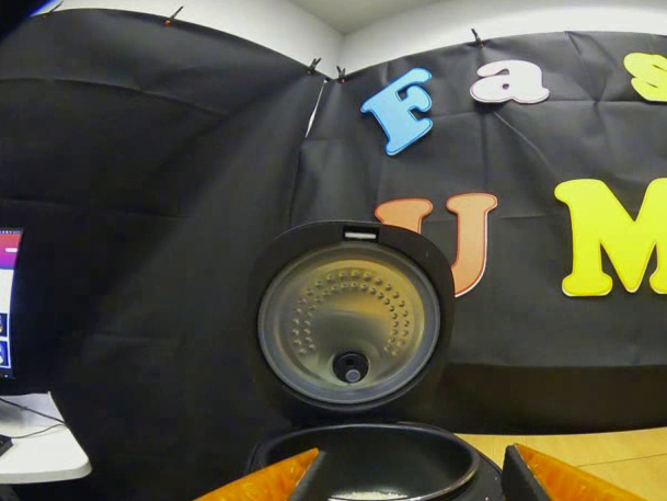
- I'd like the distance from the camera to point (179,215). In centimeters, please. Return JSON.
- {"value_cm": 85.1}
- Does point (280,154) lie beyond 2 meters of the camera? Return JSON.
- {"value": false}
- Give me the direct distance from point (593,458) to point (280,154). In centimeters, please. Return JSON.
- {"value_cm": 120.2}
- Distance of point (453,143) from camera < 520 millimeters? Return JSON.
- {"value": false}
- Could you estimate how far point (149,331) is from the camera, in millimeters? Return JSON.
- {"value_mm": 754}
